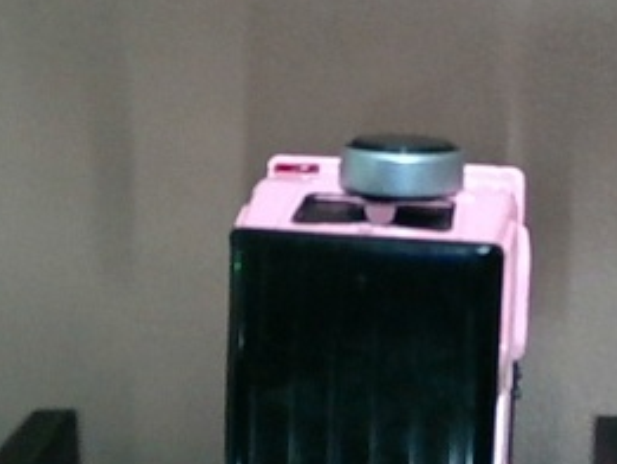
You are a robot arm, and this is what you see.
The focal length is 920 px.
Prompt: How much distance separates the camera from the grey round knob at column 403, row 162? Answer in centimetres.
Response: Somewhere near 14.1 centimetres.

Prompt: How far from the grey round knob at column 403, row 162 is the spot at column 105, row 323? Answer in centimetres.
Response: Close to 9.6 centimetres.

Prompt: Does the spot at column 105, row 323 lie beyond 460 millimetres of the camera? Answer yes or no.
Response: No

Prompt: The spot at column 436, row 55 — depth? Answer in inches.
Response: The depth is 7.3 inches.

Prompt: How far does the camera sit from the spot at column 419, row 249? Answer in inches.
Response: 5.2 inches, roughly.

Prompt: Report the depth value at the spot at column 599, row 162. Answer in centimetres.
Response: Roughly 18.3 centimetres from the viewpoint.

